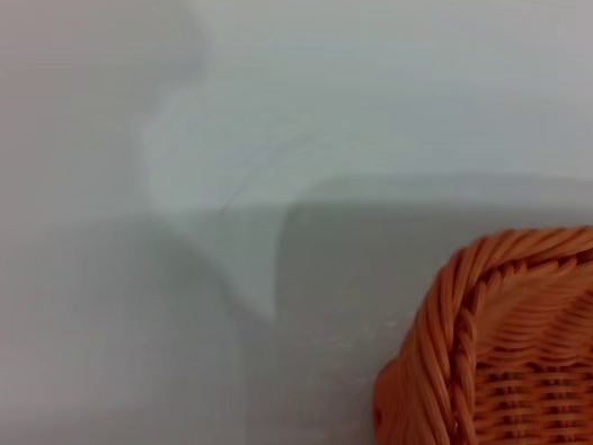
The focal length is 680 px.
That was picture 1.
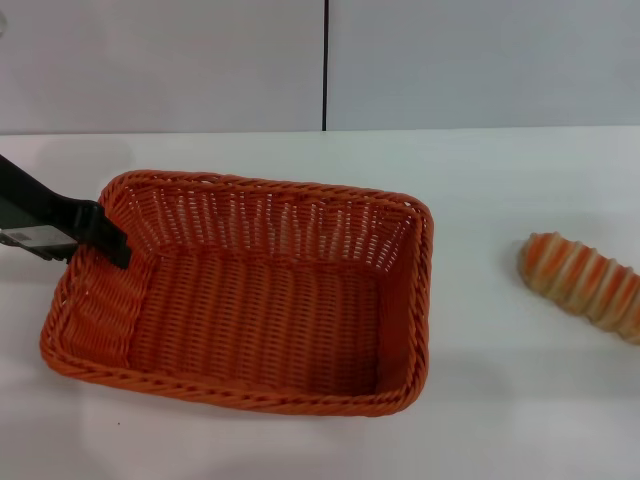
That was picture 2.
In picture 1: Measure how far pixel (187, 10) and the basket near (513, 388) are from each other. 8.0 inches
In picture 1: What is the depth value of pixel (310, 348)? 10.6 inches
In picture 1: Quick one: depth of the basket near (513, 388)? 10.3 inches
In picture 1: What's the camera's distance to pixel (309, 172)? 11.4 inches
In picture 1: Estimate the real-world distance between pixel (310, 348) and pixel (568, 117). 6.5 inches
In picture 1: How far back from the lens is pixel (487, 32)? 12.9 inches
